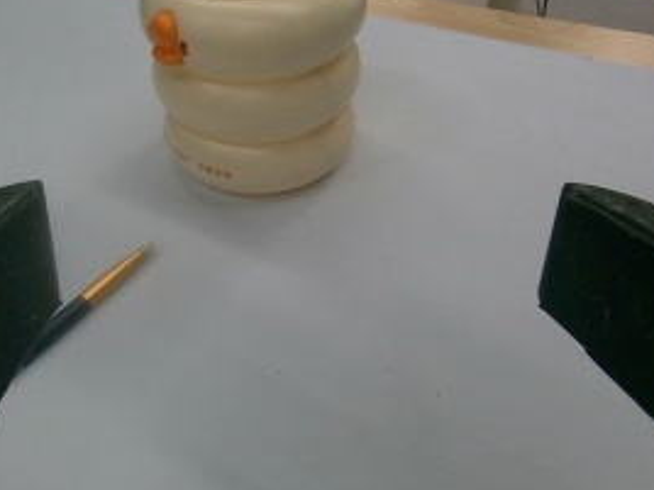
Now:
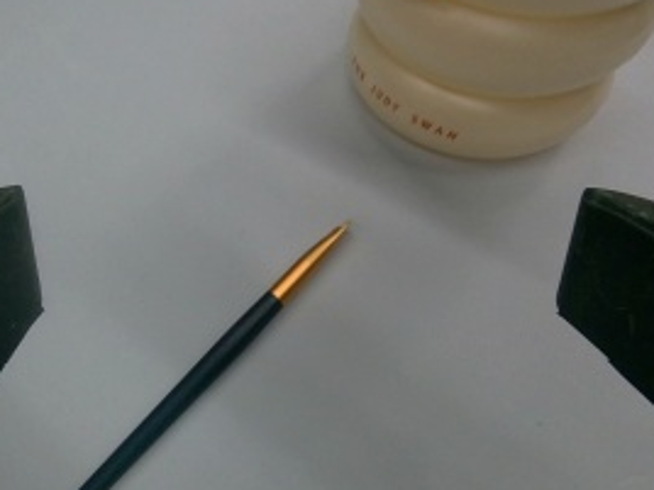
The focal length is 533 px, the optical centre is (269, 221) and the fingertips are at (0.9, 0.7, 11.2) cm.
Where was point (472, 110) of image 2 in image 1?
[237, 155]
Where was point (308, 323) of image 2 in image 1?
[110, 318]
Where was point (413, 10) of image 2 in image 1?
[175, 87]
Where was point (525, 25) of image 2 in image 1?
[248, 88]
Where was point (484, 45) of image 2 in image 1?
[222, 104]
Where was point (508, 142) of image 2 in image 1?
[271, 177]
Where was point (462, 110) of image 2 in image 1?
[230, 156]
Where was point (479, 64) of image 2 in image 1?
[225, 118]
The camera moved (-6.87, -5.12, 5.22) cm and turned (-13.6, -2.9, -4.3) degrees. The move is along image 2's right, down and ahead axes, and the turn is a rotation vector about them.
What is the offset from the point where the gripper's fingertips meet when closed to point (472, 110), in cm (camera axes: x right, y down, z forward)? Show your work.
Match in image 1: (237, 155)
Lens distortion: small
With the camera's turn undone = (237, 155) rotated by (13.6, 2.9, 4.3) degrees = (273, 19)
Disparity in x = 273 - 472 = -199 px
Pixels from centre = 273 - 269 = 4 px
Depth = (focal length * move right - pixels from centre * move ahead) / disparity = (533 * (-6.87) - 4 * 5.22) / (-199) = (-3661.71 - 20.88) / (-199) = -3682.59 / (-199) = 18.5 cm
Right of the camera = (x - centre x) * depth / focal length = (472 - 269) * 18.5 / 533 = 7.0 cm
Down from the camera = (y - centre y) * depth / focal length = (110 - 221) * 18.5 / 533 = -3.9 cm
From the fingertips = (right, down, depth) - fingertips = (7.0, -3.9, 18.5) - (0.9, 0.7, 11.2) = (6.1, -4.6, 7.3) cm
Between the fingers? no
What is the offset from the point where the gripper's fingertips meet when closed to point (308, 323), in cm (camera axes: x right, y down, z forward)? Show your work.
Match in image 1: (110, 318)
Lens distortion: small
With the camera's turn undone = (110, 318) rotated by (13.6, 2.9, 4.3) degrees = (139, 179)
Disparity in x = 139 - 308 = -169 px
Pixels from centre = 139 - 269 = -130 px
Depth = (focal length * move right - pixels from centre * move ahead) / disparity = (533 * (-6.87) - (-130) * 5.22) / (-169) = (-3661.71 - (-678.6)) / (-169) = -2983.11 / (-169) = 17.7 cm
Right of the camera = (x - centre x) * depth / focal length = (308 - 269) * 17.7 / 533 = 1.3 cm
Down from the camera = (y - centre y) * depth / focal length = (323 - 221) * 17.7 / 533 = 3.4 cm
From the fingertips = (right, down, depth) - fingertips = (1.3, 3.4, 17.7) - (0.9, 0.7, 11.2) = (0.4, 2.7, 6.5) cm
Between the fingers? no
